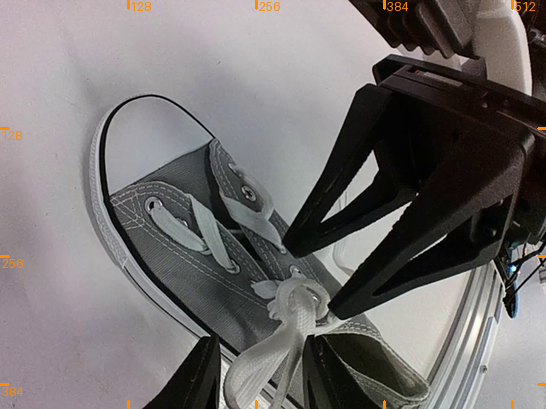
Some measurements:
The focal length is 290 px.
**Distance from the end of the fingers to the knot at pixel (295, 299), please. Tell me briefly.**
Around 23 millimeters to the knot at pixel (295, 299).

